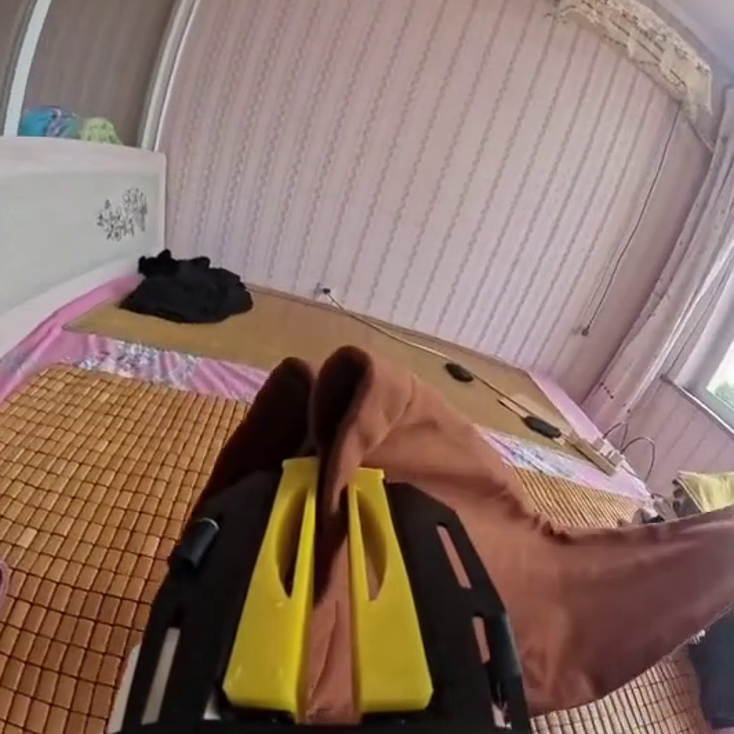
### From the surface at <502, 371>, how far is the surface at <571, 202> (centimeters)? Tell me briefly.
Around 104 cm.

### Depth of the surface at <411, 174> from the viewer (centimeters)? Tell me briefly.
Close to 184 cm.

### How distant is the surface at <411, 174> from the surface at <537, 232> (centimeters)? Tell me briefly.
Estimated: 75 cm.

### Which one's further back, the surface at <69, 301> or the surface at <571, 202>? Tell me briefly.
I'd go with the surface at <571, 202>.

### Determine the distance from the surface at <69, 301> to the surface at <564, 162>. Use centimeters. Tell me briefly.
232 cm or so.

